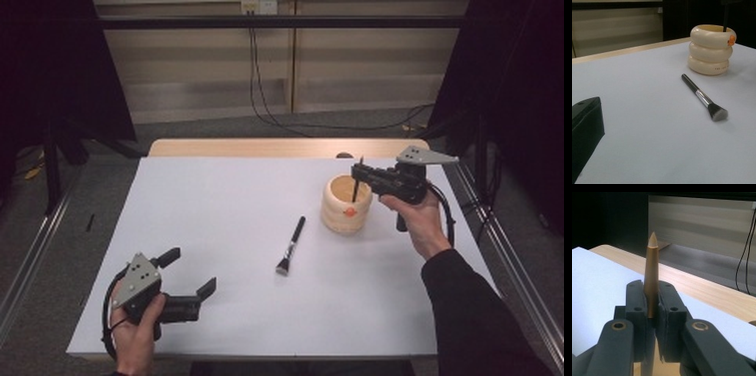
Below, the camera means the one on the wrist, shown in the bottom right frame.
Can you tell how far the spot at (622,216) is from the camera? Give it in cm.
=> 134.5 cm.
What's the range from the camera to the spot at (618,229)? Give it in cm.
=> 140.8 cm.
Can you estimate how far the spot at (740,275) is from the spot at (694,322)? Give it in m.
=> 1.557 m.
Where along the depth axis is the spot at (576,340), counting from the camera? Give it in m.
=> 0.275 m.
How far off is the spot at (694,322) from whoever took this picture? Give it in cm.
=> 7.5 cm.
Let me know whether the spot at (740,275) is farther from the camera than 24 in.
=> Yes.
